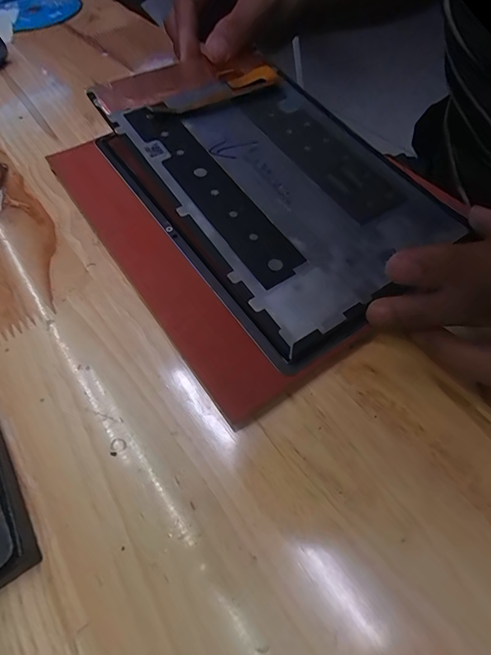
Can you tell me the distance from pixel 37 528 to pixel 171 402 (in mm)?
74

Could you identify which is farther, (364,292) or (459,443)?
(364,292)

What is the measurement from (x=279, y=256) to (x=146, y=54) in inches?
14.02

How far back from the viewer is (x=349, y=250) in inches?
8.23

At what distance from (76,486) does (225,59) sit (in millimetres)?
300

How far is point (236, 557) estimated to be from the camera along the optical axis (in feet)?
0.485

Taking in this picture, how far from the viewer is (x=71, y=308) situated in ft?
0.707

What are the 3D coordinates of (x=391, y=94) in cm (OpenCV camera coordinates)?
(20.5, -32.8, 52.7)

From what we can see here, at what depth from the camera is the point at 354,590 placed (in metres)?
0.141

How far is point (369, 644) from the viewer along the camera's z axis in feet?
0.433

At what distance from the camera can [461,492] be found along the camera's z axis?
0.156 metres

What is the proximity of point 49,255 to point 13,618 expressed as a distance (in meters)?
0.187

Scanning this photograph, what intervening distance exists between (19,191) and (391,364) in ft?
0.903

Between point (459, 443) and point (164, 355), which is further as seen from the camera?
point (164, 355)

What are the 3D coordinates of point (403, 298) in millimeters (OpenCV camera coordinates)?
(74, -14, 178)

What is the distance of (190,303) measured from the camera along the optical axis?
0.676ft

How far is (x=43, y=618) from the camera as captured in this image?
5.52 inches

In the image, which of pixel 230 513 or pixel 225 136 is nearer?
pixel 230 513

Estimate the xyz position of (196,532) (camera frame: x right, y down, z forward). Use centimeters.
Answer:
(-2.0, 8.3, 15.3)

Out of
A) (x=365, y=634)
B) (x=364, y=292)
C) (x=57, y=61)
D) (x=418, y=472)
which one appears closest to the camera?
(x=365, y=634)

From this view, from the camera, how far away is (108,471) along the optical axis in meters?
0.167

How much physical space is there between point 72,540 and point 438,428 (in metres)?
0.163

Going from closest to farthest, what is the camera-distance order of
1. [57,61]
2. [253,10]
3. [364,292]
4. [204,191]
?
[364,292]
[204,191]
[253,10]
[57,61]
